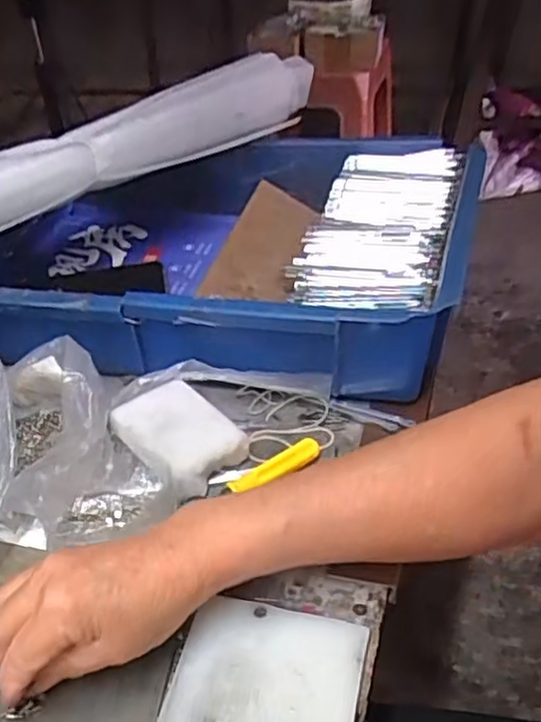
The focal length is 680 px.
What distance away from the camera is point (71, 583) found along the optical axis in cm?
29.3

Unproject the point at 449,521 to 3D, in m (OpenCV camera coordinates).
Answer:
(0.086, 0.080, 0.332)

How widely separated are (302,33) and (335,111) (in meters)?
0.156

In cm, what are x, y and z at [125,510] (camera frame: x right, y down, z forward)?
(-9.3, 9.6, 42.1)

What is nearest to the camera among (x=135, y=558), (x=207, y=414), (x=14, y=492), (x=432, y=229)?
(x=135, y=558)

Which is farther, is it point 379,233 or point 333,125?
point 333,125

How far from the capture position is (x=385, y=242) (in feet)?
1.869

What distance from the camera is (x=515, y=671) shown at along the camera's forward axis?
95.8 centimetres

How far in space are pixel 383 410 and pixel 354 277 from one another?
112 mm

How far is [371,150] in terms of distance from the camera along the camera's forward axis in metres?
0.645

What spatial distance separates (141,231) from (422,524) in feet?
1.582

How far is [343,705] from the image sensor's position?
1.001 feet

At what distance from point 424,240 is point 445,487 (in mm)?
277

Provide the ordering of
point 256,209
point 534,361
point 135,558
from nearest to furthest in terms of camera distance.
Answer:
point 135,558 → point 256,209 → point 534,361

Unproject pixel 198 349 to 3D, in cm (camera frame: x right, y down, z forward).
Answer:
(-5.1, -0.4, 48.8)

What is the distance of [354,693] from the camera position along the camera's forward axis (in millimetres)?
312

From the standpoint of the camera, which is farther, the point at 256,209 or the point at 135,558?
the point at 256,209

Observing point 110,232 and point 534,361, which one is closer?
point 110,232

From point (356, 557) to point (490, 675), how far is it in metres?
0.761

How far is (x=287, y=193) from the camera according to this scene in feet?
2.272

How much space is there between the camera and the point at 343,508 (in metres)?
0.328

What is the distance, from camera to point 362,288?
54.5 centimetres

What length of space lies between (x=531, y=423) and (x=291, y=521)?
11.7 cm
